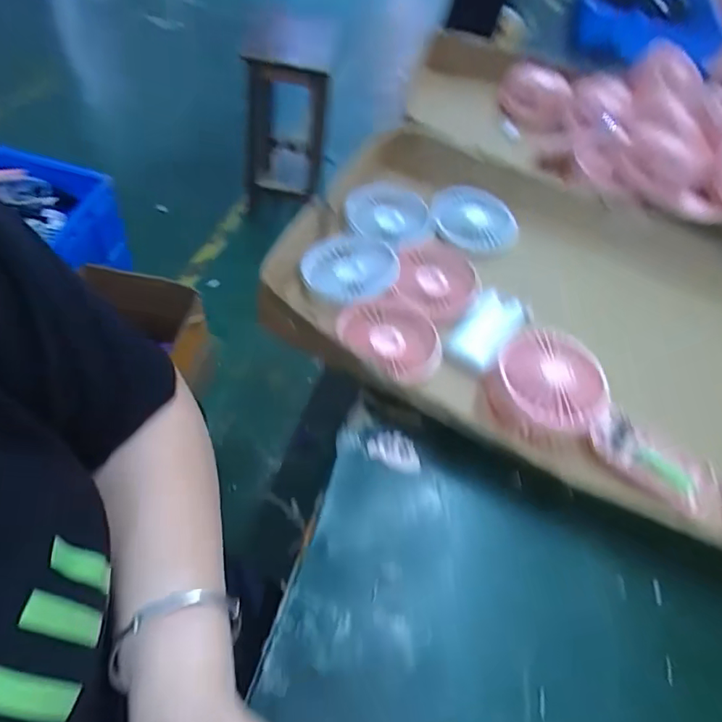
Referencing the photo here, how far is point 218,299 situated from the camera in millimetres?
1363

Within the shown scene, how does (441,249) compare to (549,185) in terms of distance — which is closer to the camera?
(441,249)

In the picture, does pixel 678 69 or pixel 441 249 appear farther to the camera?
pixel 678 69

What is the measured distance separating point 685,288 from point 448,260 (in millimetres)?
272

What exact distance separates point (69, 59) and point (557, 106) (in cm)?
231.6

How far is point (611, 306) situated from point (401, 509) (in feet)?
1.23

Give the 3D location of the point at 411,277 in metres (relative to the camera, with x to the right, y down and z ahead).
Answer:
(0.047, -0.078, 0.482)

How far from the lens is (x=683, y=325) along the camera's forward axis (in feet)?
1.87

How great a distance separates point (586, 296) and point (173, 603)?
1.719ft

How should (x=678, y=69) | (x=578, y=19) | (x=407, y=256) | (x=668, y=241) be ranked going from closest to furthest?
1. (x=407, y=256)
2. (x=668, y=241)
3. (x=678, y=69)
4. (x=578, y=19)

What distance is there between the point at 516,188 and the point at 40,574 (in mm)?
553

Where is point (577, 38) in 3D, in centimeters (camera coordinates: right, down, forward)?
(37.9, -56.5, 90.1)

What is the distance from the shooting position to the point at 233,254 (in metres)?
1.39

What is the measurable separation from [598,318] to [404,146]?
0.966 ft

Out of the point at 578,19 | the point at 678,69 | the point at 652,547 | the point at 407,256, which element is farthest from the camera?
the point at 578,19

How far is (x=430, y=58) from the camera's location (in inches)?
28.17

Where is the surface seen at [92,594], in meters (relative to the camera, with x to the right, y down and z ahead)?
(-0.119, 0.103, 0.228)

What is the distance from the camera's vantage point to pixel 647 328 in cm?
58.5

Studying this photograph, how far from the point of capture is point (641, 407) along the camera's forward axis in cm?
60.6

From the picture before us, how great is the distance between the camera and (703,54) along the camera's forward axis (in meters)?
0.92

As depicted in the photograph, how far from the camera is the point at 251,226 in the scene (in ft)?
4.75

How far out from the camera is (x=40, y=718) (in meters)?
0.20

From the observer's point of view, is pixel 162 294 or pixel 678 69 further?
pixel 162 294
